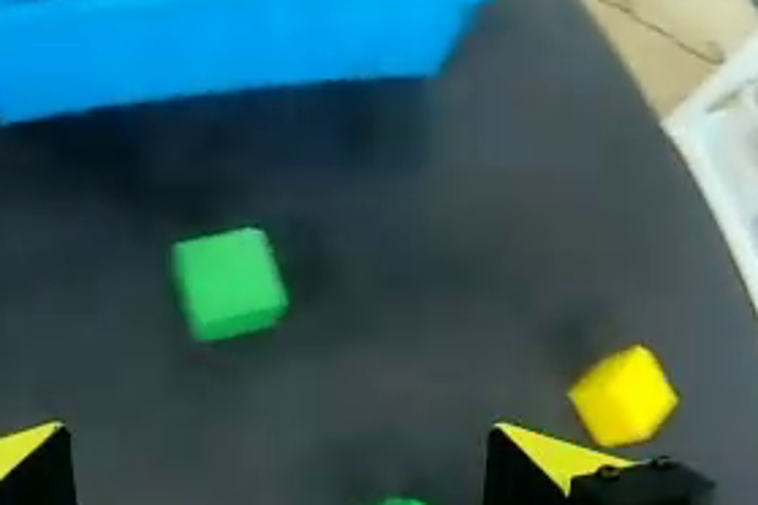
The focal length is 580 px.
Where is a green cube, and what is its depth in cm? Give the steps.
Pixel: (226, 281)
Endpoints: (179, 299), (278, 270)
Apparent size = sqrt((278 - 179)^2 + (299 - 270)^2) = 103 px
Actual size: about 3.5 cm
Distance from the camera = focal length * actual size / apparent size = 580 * 3.5 / 103 = 19.7 cm
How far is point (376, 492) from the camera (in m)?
0.197
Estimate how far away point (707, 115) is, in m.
1.160
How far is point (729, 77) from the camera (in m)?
1.055
